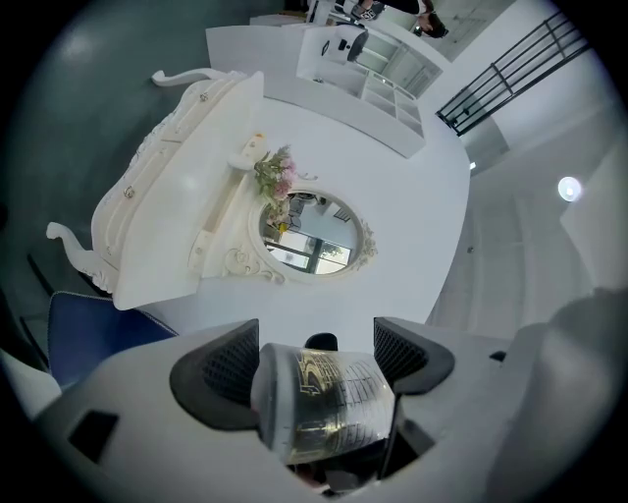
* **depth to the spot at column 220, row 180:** 53.6 centimeters
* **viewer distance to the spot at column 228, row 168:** 55.7 centimeters
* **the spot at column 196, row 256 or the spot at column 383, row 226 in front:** the spot at column 196, row 256
